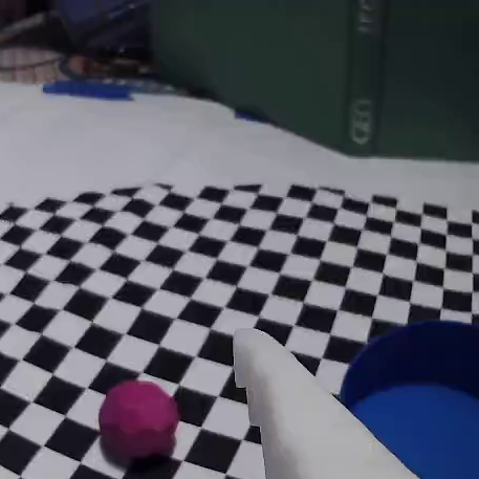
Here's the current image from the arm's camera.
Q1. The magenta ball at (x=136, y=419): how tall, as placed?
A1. Roughly 1.2 inches

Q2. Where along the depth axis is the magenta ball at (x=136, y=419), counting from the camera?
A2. Roughly 8.7 inches

